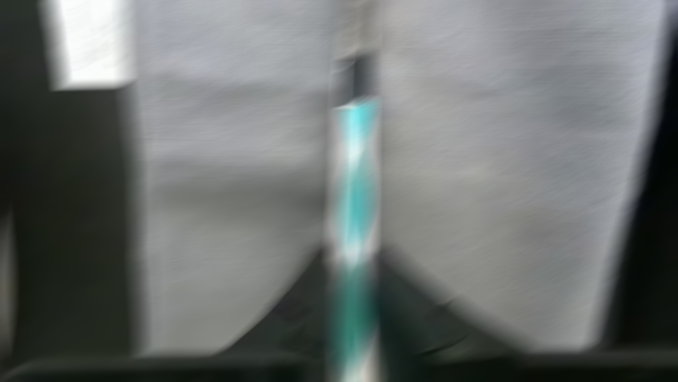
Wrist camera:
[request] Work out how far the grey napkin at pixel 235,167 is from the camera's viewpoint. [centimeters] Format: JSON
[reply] {"value_cm": 9.7}
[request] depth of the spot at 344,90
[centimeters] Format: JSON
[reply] {"value_cm": 9.7}
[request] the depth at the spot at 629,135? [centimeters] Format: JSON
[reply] {"value_cm": 9.3}
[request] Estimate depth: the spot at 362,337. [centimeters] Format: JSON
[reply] {"value_cm": 10.3}
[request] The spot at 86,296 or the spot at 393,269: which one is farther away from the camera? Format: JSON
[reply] {"value": "spot at 86,296"}
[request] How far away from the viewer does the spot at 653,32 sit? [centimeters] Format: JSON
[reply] {"value_cm": 9.0}
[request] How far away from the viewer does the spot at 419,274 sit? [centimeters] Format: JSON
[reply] {"value_cm": 10.3}
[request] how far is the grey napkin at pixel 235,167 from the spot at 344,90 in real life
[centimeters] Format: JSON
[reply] {"value_cm": 3.2}
